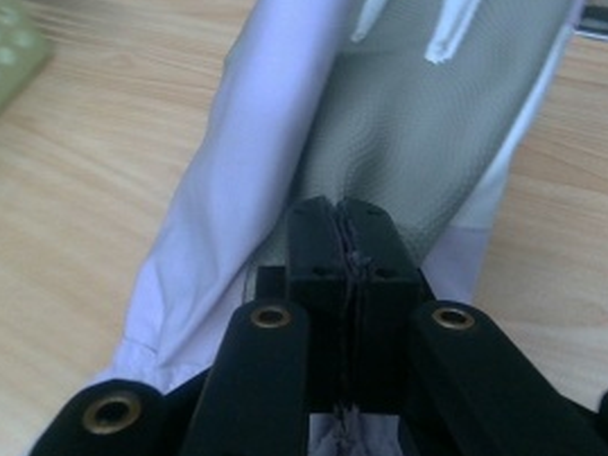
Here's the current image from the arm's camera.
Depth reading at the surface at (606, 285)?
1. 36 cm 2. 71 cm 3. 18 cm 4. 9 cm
3. 18 cm
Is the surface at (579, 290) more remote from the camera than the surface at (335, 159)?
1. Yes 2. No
1. Yes
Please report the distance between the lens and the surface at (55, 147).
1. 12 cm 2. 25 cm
2. 25 cm
